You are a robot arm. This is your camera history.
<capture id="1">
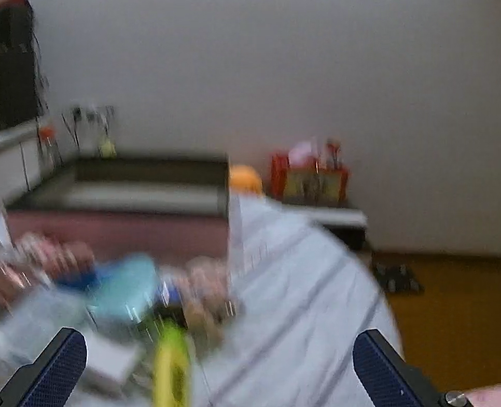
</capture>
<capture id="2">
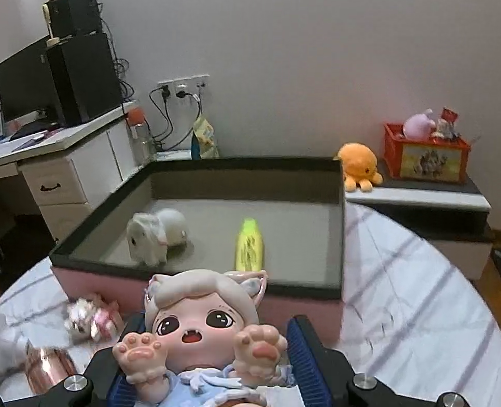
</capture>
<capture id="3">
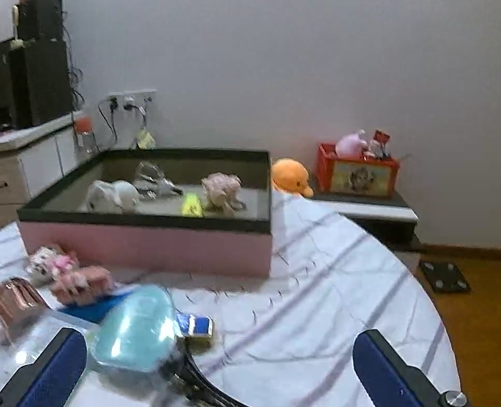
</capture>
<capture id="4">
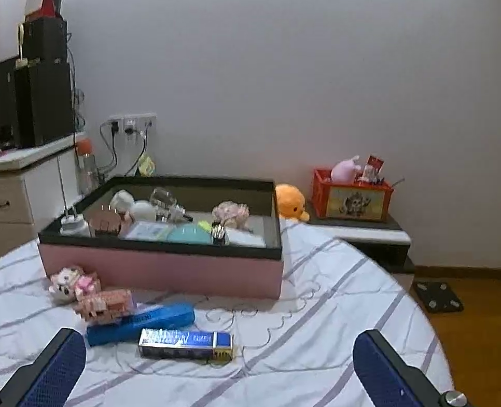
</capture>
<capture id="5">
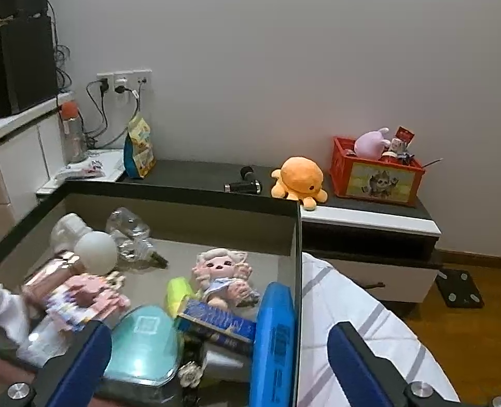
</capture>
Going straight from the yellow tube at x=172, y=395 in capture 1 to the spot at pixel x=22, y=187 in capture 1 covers 133 cm.
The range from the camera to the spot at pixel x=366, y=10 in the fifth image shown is 98 cm.
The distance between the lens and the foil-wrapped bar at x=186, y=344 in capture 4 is 24 cm.
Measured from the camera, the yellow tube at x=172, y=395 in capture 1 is 17 cm away.
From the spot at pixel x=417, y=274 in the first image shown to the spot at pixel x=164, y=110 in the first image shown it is 163 cm.
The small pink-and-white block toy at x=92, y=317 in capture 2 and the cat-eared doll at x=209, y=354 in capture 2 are 22 cm apart.
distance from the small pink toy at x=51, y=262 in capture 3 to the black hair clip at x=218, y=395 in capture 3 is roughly 21 cm
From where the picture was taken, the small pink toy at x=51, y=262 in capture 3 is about 27 cm away.
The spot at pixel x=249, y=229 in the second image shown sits 34 cm from the camera.
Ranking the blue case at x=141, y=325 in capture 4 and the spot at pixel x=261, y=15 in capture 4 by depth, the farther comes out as the spot at pixel x=261, y=15 in capture 4.
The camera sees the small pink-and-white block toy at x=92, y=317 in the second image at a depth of 25 cm.
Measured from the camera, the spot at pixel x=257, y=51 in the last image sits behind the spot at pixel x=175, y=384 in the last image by 92 cm.
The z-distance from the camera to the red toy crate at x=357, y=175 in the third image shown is 125 cm.
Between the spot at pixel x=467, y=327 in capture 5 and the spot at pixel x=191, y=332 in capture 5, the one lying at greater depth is the spot at pixel x=467, y=327 in capture 5.
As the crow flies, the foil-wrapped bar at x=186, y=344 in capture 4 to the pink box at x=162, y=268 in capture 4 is 10 cm.
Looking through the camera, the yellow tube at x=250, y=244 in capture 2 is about 32 cm away.
